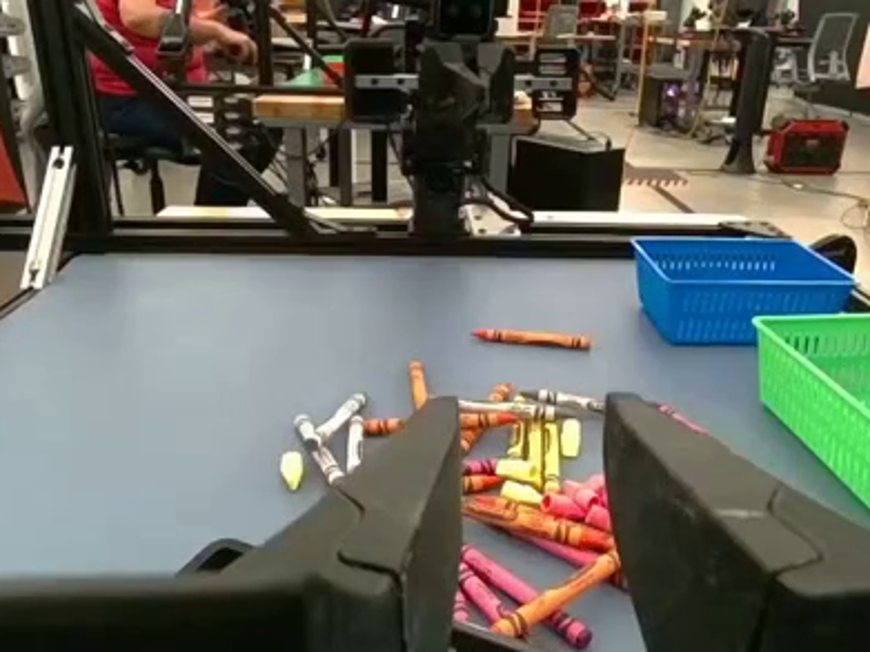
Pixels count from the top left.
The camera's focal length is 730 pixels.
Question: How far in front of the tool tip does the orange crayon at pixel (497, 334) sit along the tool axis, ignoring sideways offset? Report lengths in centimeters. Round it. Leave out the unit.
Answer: 42

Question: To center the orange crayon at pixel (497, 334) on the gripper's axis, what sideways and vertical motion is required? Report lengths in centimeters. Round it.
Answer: right: 2 / down: 15

